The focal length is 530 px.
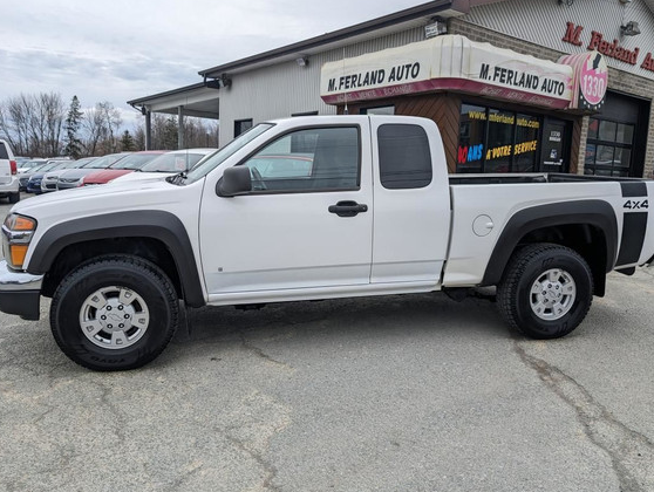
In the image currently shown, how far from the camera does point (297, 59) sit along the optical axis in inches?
535

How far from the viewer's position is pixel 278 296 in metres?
4.15

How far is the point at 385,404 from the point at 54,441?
75.5 inches

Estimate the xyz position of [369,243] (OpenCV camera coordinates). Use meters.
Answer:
(0.34, -0.02, 4.22)

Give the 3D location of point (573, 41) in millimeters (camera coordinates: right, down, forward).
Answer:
(5856, -4855, 12472)

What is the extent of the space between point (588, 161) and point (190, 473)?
1403cm

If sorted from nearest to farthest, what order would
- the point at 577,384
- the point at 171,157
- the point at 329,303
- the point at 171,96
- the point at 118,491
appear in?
the point at 118,491
the point at 577,384
the point at 329,303
the point at 171,157
the point at 171,96

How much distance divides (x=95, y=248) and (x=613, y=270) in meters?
4.47

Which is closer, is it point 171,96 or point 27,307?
point 27,307

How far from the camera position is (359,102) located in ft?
37.3

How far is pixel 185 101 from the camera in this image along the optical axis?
20964mm

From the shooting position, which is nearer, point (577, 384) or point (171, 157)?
point (577, 384)

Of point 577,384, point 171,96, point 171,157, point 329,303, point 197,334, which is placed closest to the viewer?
point 577,384

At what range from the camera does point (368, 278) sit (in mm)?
4330

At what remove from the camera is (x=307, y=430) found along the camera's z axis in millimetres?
3106

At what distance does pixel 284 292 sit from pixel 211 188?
0.96 meters

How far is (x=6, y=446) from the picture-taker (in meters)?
2.90

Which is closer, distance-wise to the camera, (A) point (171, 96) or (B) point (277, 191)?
(B) point (277, 191)

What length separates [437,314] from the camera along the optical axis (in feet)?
17.7

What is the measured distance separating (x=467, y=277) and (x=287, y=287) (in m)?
1.54

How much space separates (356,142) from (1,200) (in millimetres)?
16380

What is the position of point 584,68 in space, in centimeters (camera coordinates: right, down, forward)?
(524, -361, 1070)

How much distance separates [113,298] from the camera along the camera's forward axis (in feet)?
12.6
